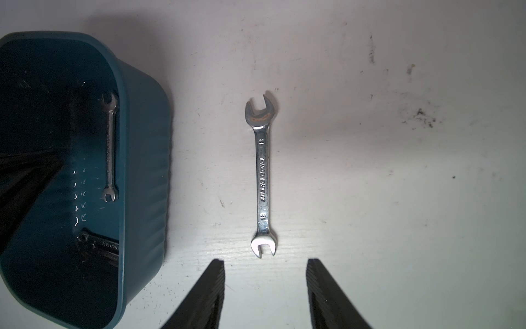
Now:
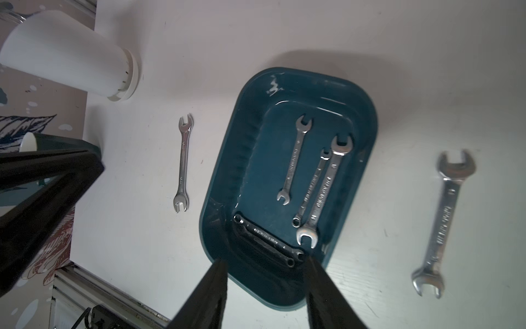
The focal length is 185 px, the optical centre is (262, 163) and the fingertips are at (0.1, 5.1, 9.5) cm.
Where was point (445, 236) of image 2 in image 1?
[266, 190]
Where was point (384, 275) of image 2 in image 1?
[231, 248]
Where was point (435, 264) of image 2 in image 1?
[264, 222]
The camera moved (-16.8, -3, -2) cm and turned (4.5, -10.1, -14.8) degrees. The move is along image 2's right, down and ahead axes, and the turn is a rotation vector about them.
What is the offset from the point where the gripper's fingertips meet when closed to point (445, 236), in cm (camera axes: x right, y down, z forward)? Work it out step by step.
In image 1: (266, 190)
Lens distortion: small
Corrected for the turn = (266, 190) rotated by (-4.5, 10.1, 14.8) degrees = (290, 210)
Parallax in x = 290 − 445 = -155 px
Pixels from centre = 290 − 262 = 28 px
Depth = (focal length × move right − pixels from centre × move ahead) ÷ parallax = (185 × (-16.8) − 28 × (-2)) ÷ (-155) = (-3108 − (-56)) ÷ (-155) = -3052 ÷ (-155) = 19.7 cm
Right of the camera ≈ 19.6 cm
Down from the camera ≈ 7.3 cm
Offset = (right, down, depth) − fingertips = (19.6, 7.3, 19.7) − (0.1, 5.1, 9.5) = (19.5, 2.2, 10.2) cm
Between the fingers? no
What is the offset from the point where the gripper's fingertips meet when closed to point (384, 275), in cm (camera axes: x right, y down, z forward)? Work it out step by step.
In image 1: (231, 248)
Lens distortion: small
Corrected for the turn = (231, 248) rotated by (-4.5, 10.1, 14.8) degrees = (240, 257)
Parallax in x = 240 − 384 = -144 px
Pixels from centre = 240 − 262 = -22 px
Depth = (focal length × move right − pixels from centre × move ahead) ÷ parallax = (185 × (-16.8) − (-22) × (-2)) ÷ (-144) = (-3108 − 44) ÷ (-144) = -3152 ÷ (-144) = 21.9 cm
Right of the camera ≈ 14.5 cm
Down from the camera ≈ 12.4 cm
Offset = (right, down, depth) − fingertips = (14.5, 12.4, 21.9) − (0.1, 5.1, 9.5) = (14.4, 7.3, 12.4) cm
Between the fingers? no
